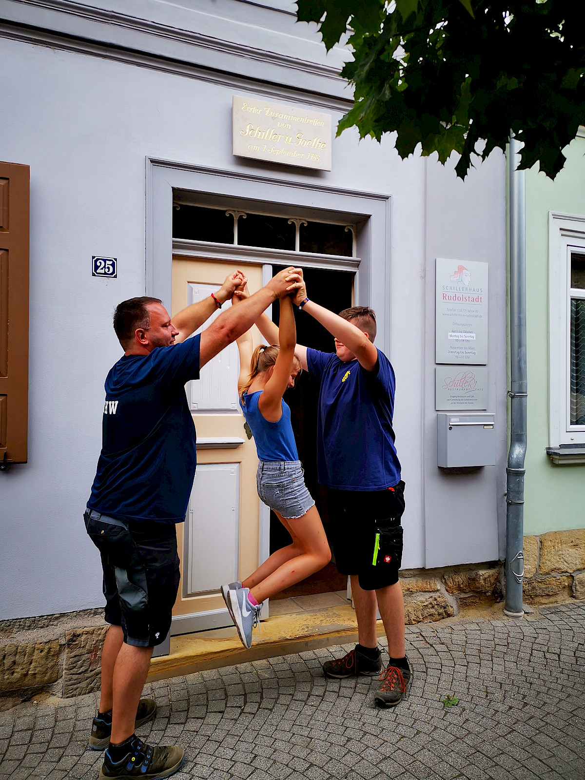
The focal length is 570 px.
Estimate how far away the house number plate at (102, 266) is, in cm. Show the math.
Opposite edges: (91, 266), (117, 266)
Physical size ≈ 15.9 cm
Apparent size = 117 - 91 = 26 px
Distance = focal length · physical size / apparent size = 570 · 15.9 / 26 = 348.6 cm
